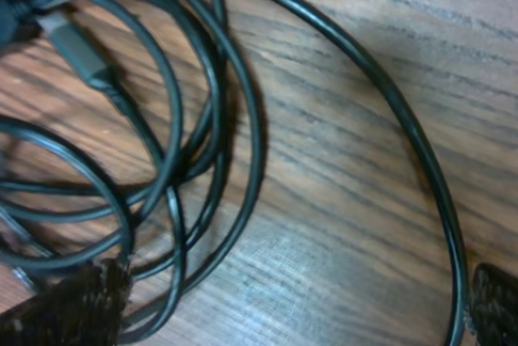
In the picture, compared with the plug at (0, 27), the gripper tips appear lower.
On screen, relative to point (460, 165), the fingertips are lower.
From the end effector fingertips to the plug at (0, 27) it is 13 centimetres.
